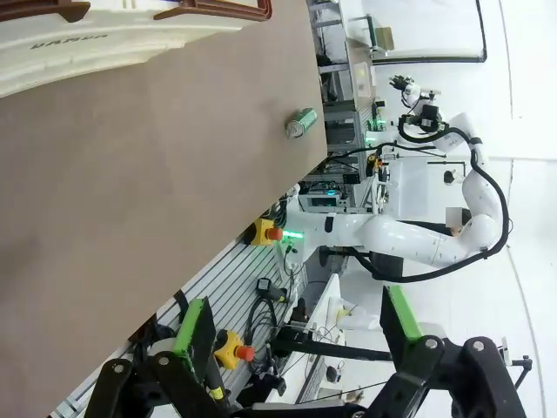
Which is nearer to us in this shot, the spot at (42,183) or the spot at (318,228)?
The spot at (42,183), I think.
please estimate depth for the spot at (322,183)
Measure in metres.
Maybe 3.11m.
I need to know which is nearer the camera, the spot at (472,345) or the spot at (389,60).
The spot at (472,345) is nearer.
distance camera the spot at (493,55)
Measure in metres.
I'd estimate 2.83m.
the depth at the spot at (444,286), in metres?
Maybe 3.17m.
